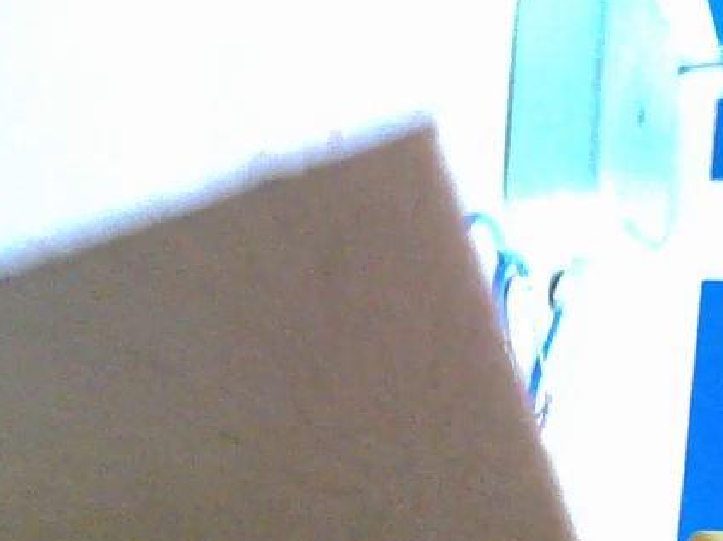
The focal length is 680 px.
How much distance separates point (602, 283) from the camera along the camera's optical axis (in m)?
0.771

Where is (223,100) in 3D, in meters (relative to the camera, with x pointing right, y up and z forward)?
(-0.064, 0.080, 0.326)

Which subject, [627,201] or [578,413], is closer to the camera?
[627,201]

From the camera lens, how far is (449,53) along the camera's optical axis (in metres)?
0.501

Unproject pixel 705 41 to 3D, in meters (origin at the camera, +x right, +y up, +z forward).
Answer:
(0.369, 0.246, 0.718)

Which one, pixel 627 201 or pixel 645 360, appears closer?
pixel 627 201

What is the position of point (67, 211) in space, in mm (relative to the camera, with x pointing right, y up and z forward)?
(-111, 22, 263)

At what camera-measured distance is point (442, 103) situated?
1.625 ft

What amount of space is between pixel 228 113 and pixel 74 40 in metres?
0.079

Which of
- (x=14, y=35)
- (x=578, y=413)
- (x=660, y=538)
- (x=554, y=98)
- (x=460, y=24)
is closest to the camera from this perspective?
(x=14, y=35)

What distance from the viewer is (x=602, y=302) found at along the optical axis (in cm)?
76.6

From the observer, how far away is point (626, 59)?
0.568 m

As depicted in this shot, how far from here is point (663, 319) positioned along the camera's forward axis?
72.6cm

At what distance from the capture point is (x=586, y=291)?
781 mm

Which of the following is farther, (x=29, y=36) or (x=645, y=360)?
(x=645, y=360)

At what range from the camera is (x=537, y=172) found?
1.862ft

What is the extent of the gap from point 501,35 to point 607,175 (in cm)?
14.8

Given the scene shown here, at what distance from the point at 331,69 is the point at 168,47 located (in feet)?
0.369

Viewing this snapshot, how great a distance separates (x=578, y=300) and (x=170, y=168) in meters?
0.590

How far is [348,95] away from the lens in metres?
0.404

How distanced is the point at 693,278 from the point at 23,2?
681 mm

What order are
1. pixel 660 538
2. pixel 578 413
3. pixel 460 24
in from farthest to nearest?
pixel 578 413, pixel 660 538, pixel 460 24

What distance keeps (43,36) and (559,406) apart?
66.2cm
